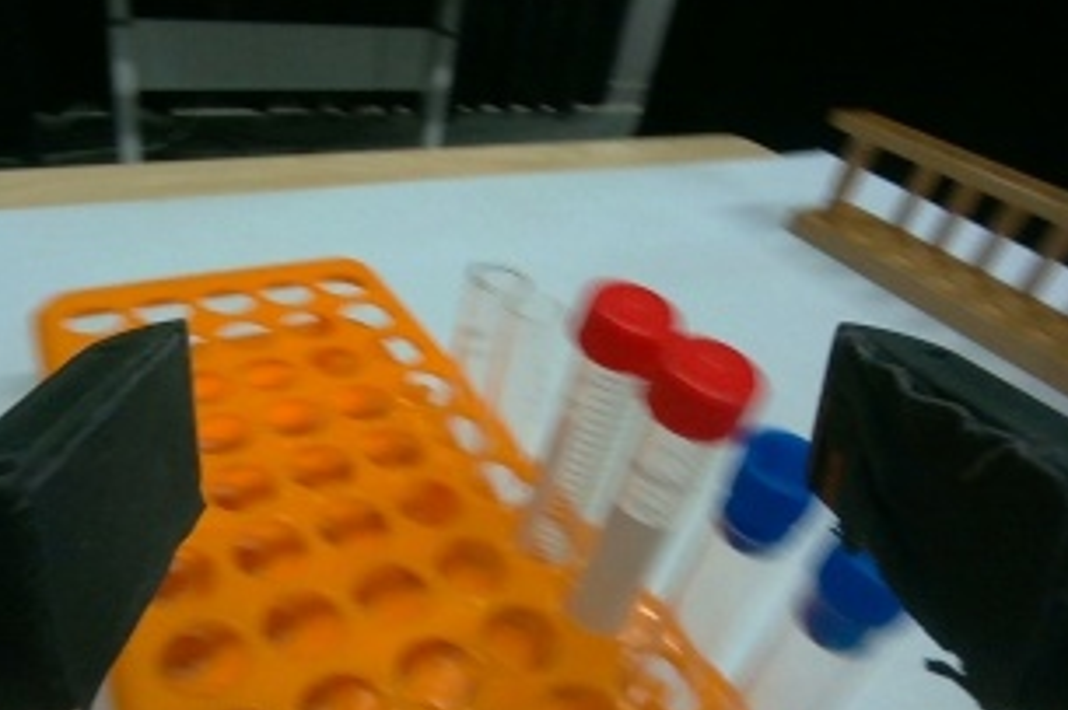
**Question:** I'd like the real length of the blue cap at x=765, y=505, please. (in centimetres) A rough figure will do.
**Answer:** 2 centimetres.

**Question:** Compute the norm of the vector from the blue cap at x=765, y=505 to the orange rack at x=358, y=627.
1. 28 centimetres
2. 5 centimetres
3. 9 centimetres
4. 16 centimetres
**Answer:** 3

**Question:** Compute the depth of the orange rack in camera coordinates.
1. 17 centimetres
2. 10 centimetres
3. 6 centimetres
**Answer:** 1

